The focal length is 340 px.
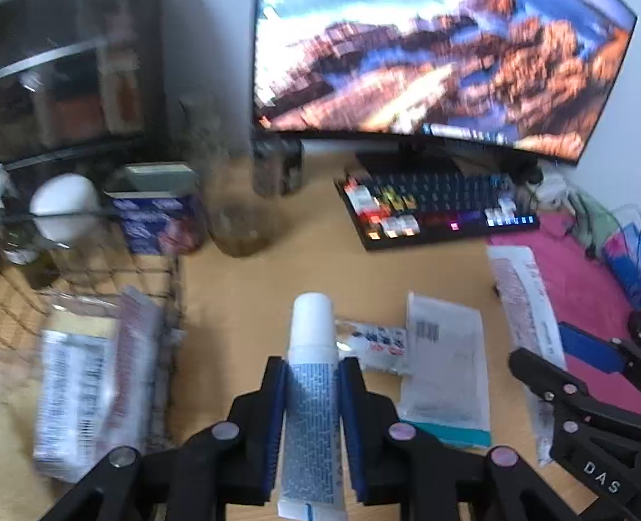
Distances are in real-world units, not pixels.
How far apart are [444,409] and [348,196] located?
270 millimetres

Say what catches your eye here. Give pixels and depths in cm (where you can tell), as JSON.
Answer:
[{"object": "blue box", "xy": [157, 221], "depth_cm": 31.3}, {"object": "desk", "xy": [223, 315], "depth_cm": 31.3}, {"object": "monitor", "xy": [424, 32], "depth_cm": 28.5}, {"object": "wire basket", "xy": [29, 354]}, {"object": "jar", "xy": [243, 221], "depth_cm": 32.6}]

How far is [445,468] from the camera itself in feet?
0.203

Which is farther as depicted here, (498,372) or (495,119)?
(495,119)

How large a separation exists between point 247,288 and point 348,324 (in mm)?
108

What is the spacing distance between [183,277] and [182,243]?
36 mm

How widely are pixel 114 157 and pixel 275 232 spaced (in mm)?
210

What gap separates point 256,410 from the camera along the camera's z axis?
8.4 centimetres

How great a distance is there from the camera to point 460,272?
390 millimetres

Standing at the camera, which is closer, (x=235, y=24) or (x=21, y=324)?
(x=21, y=324)

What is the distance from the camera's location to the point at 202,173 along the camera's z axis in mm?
307

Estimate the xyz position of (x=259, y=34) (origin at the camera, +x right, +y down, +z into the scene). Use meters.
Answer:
(-0.055, -0.210, 0.263)

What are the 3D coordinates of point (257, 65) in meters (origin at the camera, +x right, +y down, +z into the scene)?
(-0.059, -0.188, 0.287)

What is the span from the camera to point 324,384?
0.107 m

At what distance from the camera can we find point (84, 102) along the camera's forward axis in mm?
264

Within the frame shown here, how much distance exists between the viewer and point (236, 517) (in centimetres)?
19.2

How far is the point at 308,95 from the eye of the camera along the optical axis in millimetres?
323

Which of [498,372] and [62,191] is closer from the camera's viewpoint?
[62,191]
